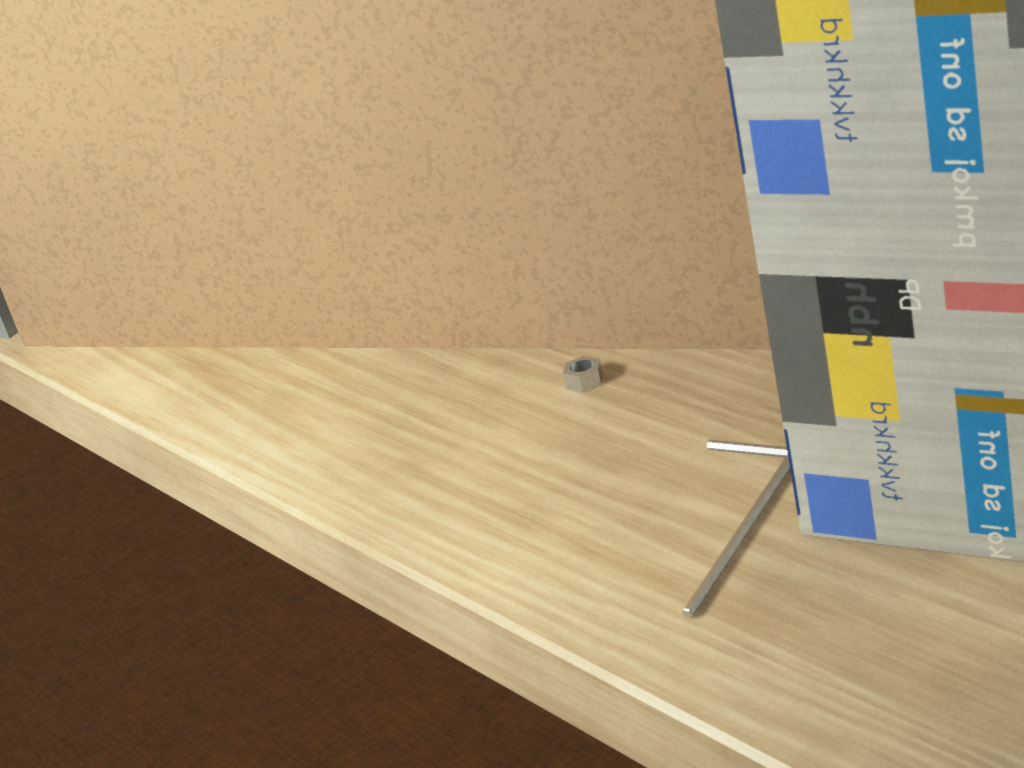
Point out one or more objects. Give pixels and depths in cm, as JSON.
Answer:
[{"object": "hex key", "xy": [747, 519], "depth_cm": 50.6}]

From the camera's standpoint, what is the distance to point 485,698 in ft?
6.170

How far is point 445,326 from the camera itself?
651mm

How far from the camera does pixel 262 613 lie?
212.2cm

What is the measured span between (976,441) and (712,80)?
16.5 centimetres

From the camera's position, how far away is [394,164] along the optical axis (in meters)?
0.620

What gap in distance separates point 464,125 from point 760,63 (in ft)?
0.634

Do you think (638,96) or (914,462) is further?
(638,96)

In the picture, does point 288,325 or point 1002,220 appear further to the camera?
point 288,325

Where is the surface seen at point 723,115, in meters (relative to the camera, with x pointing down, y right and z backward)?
(-0.089, 0.070, -0.560)

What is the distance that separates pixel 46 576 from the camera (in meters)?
2.314

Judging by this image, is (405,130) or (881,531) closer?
(881,531)

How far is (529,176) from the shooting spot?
1.971 feet

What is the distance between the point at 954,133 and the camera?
409 mm

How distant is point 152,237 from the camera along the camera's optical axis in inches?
26.94

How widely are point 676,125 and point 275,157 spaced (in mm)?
161

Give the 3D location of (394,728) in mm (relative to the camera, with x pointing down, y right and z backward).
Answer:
(381, -130, -1869)

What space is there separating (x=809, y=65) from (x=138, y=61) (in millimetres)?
312
